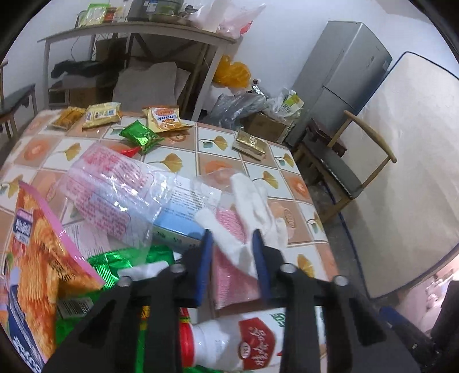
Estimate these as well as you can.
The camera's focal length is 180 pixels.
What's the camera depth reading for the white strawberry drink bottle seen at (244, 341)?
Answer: 3.6 in
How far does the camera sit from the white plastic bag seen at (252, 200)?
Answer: 6.4 in
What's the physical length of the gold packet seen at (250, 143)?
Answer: 3.0 in
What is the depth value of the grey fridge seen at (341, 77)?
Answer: 42.8 in
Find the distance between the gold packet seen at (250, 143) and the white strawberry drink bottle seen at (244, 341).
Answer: 14.2 in
